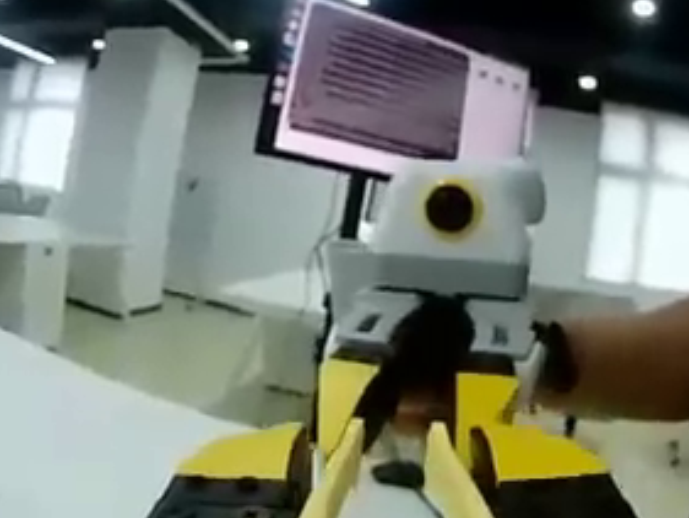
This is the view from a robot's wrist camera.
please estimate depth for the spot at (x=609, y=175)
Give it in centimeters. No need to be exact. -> about 443 centimeters
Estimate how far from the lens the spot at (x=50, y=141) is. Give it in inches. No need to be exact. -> about 190 inches
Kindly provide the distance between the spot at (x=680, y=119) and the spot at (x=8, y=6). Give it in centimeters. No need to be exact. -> about 701 centimeters
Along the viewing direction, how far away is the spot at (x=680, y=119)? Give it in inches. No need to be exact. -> about 169 inches
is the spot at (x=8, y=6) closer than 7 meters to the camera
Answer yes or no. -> yes
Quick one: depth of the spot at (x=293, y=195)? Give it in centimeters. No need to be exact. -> about 490 centimeters
